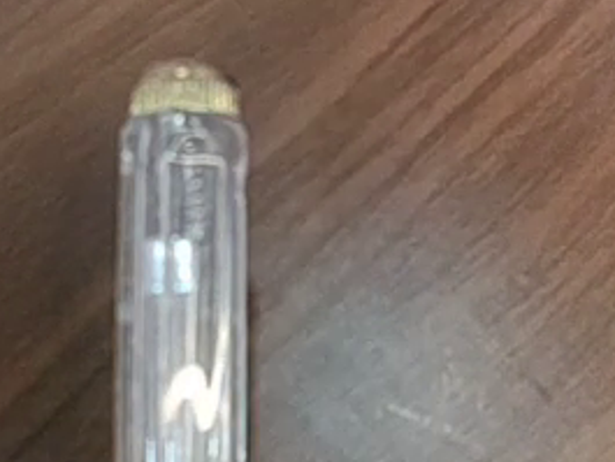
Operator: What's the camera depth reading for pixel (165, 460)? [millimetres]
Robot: 78 millimetres
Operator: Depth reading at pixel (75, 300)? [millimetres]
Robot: 129 millimetres
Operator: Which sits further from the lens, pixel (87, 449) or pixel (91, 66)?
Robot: pixel (91, 66)
